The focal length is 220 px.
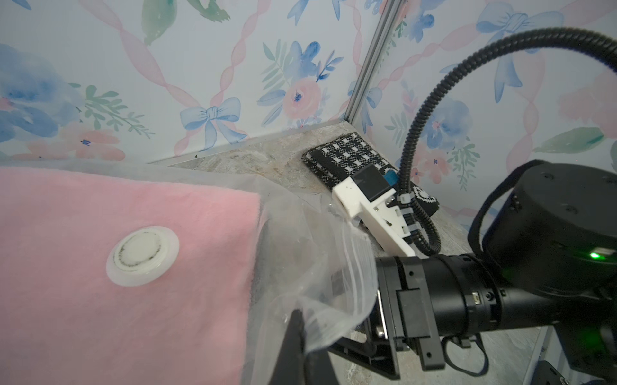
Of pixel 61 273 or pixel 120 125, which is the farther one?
pixel 120 125

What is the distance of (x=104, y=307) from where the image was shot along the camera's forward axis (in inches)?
5.92

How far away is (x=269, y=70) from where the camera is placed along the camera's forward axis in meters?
0.527

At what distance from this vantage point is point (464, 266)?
168mm

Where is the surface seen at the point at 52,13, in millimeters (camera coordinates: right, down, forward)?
(-338, -231, 291)

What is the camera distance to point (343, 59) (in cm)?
64.2

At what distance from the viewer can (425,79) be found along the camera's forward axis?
603 mm

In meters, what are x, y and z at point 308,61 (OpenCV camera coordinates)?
(0.012, -0.339, 0.577)

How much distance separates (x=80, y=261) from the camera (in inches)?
5.84

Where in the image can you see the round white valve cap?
[142,255]

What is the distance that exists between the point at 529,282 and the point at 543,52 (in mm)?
535

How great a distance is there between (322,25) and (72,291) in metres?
0.633

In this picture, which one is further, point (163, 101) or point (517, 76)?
point (517, 76)

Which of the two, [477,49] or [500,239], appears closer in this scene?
[500,239]

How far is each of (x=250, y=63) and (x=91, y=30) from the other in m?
0.263

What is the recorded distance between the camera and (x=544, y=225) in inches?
4.74

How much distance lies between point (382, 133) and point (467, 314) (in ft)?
2.272

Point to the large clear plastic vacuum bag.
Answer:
(320,233)

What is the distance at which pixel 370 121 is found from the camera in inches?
30.77
